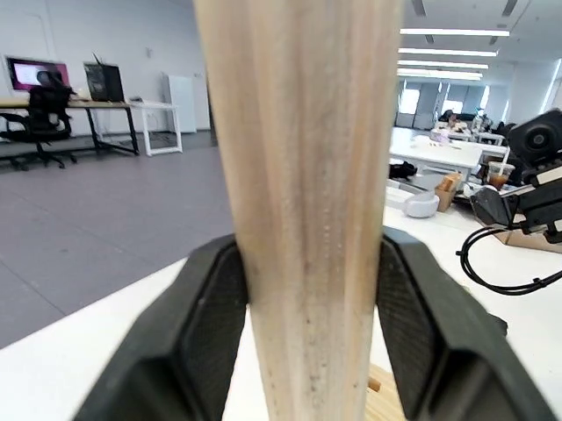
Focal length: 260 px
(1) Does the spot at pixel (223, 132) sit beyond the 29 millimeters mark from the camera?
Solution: yes
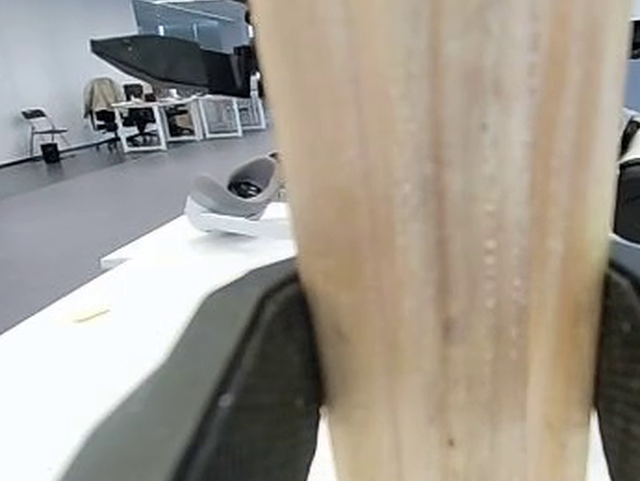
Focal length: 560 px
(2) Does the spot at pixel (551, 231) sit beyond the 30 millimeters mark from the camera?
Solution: yes
